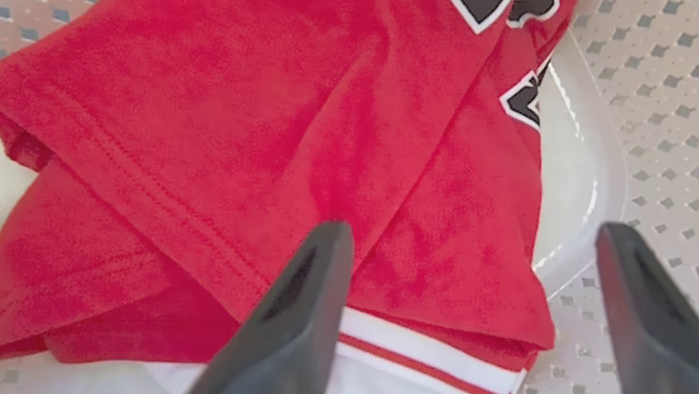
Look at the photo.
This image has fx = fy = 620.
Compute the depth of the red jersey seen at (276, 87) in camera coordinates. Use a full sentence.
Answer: From the viewpoint of this photo, the red jersey seen at (276, 87) is 20.3 cm away.
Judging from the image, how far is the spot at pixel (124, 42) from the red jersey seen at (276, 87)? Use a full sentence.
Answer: Measured in 3D, the distance from the spot at pixel (124, 42) to the red jersey seen at (276, 87) is 4.7 cm.
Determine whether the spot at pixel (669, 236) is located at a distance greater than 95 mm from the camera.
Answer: Yep.
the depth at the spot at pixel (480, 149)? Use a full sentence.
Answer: The camera sees the spot at pixel (480, 149) at a depth of 19.8 cm.
